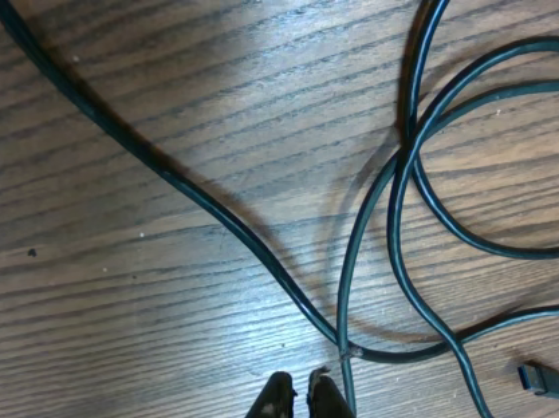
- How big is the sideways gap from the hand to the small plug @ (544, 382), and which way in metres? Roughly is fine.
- Right: 0.12 metres.
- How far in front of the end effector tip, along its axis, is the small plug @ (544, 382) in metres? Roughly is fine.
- 0.10 metres.
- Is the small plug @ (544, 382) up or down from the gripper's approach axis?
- Down.
